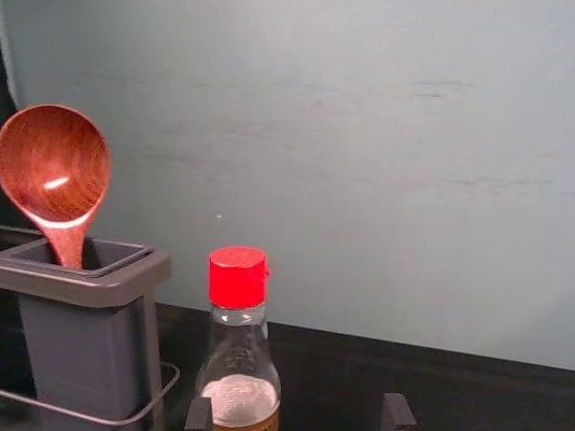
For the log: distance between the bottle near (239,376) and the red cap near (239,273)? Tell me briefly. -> About 5.8 cm, straight-line.
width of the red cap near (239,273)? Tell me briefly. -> About 2.7 cm, judging by the image.
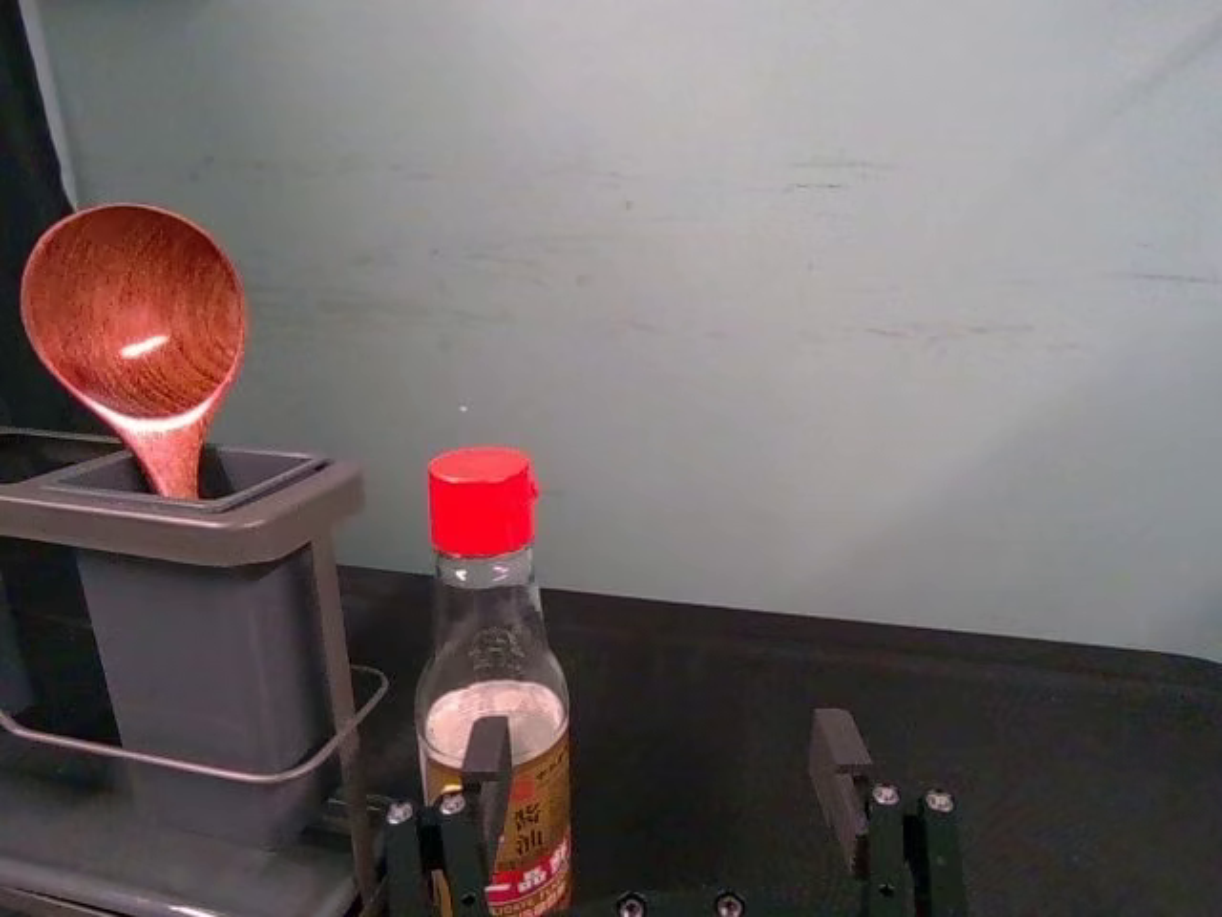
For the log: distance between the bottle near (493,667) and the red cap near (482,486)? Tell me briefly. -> About 5.7 cm, straight-line.
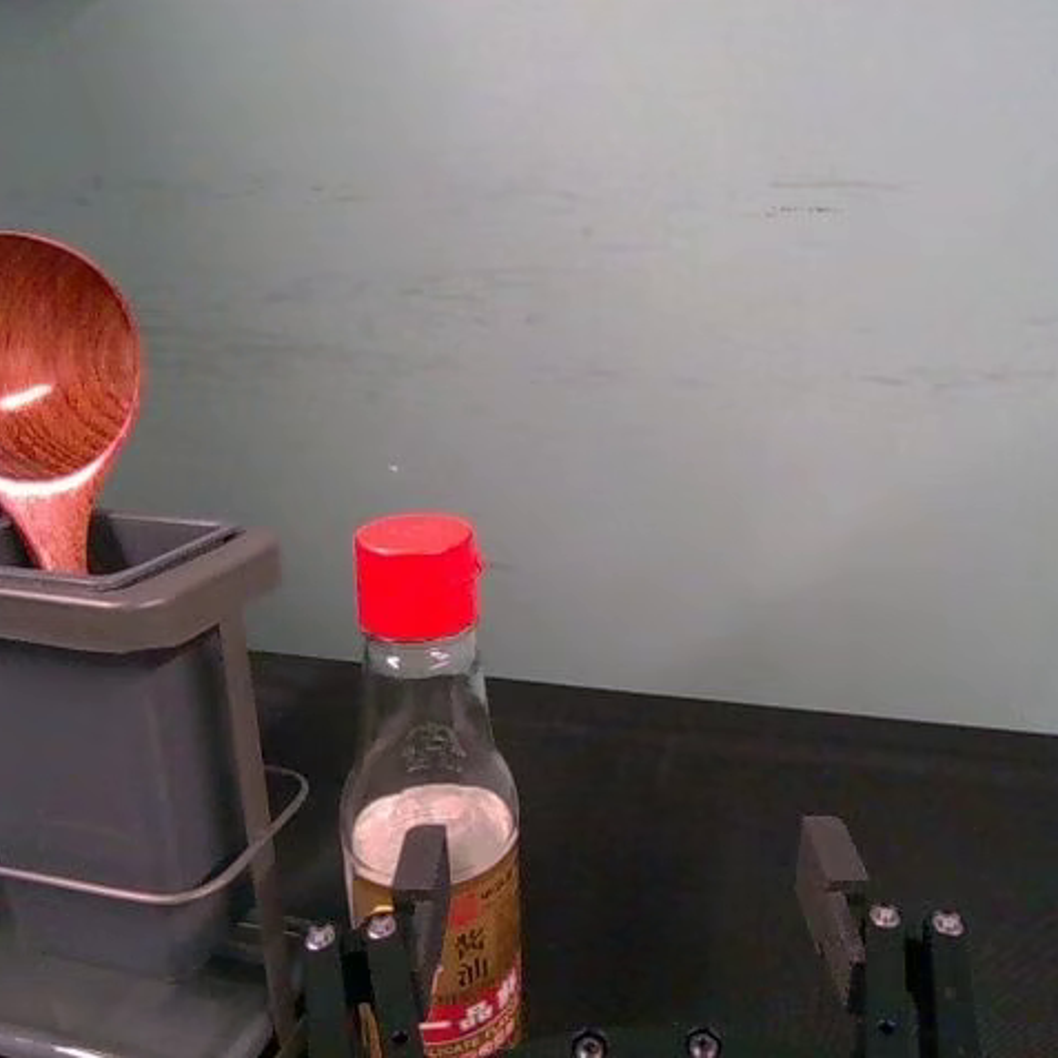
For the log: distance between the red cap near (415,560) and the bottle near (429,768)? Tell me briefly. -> About 5.6 cm, straight-line.
